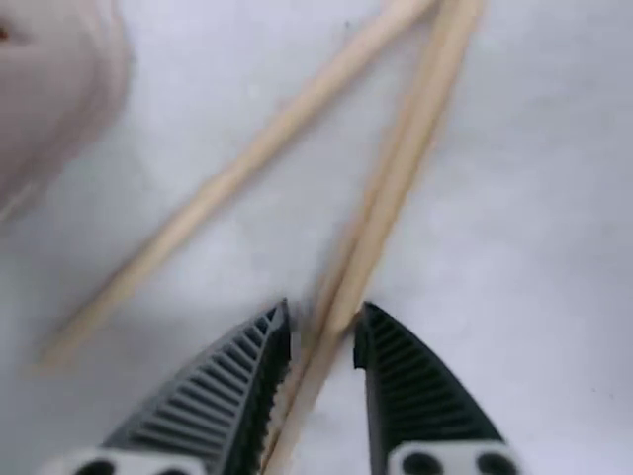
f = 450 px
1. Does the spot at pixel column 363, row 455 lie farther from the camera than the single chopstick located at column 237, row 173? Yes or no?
yes
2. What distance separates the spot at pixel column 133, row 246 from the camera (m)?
0.118
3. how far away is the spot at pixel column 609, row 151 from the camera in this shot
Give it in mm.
109
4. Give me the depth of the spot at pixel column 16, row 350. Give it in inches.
5.2
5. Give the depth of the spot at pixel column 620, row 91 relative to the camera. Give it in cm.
10.2
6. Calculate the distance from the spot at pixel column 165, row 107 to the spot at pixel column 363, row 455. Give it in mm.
130
